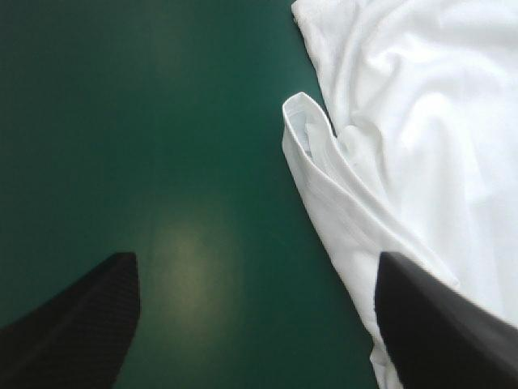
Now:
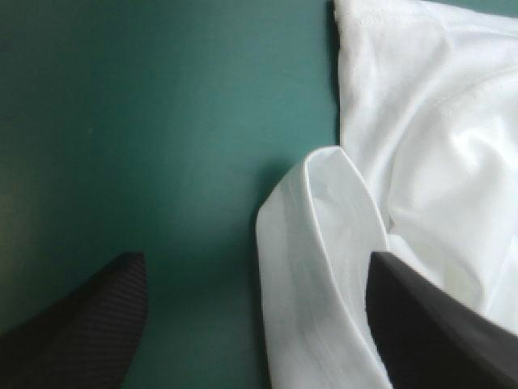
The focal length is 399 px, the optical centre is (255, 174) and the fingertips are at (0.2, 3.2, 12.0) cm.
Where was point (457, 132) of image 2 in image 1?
[372, 55]
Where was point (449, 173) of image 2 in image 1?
[373, 81]
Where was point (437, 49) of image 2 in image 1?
[355, 12]
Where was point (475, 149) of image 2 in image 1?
[390, 60]
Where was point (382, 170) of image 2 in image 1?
[342, 94]
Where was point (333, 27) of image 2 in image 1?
[297, 28]
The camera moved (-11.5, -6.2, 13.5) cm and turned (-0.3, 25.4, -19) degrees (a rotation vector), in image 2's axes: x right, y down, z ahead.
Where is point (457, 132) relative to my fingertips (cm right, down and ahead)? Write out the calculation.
Same point in image 1: (372, 55)
Lens distortion: small
With the camera's turn undone = (372, 55) rotated by (0.3, -25.4, 19) degrees = (226, 72)
Shift in x = 226 - 457 = -231 px
Pixels from centre = 226 - 255 = -29 px
Depth = (focal length · move right - pixels from centre · move ahead) / shift = (399 · (-11.5) - (-29) · 13.5) / (-231) = (-4588.5 - (-391.5)) / (-231) = -4197 / (-231) = 18.2 cm
Right of the camera = (x - centre x) · depth / focal length = (457 - 255) · 18.2 / 399 = 9.2 cm
Down from the camera = (y - centre y) · depth / focal length = (132 - 174) · 18.2 / 399 = -1.9 cm
From the fingertips = (right, down, depth) - fingertips = (9.2, -1.9, 18.2) - (0.2, 3.2, 12.0) = (9.0, -5.1, 6.2) cm
Is that point where the fingertips would close? no
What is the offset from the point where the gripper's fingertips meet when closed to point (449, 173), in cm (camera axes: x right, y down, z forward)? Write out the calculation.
Same point in image 1: (373, 81)
Lens distortion: small
With the camera's turn undone = (373, 81) rotated by (0.3, -25.4, 19) degrees = (219, 96)
Shift in x = 219 - 449 = -230 px
Pixels from centre = 219 - 255 = -36 px
Depth = (focal length · move right - pixels from centre · move ahead) / shift = (399 · (-11.5) - (-36) · 13.5) / (-230) = (-4588.5 - (-486)) / (-230) = -4102.5 / (-230) = 17.8 cm
Right of the camera ≈ 8.5 cm
Down from the camera ≈ -0.1 cm
From the fingertips = (right, down, depth) - fingertips = (8.5, -0.1, 17.8) - (0.2, 3.2, 12.0) = (8.3, -3.3, 5.8) cm
Is that point where the fingertips would close? no
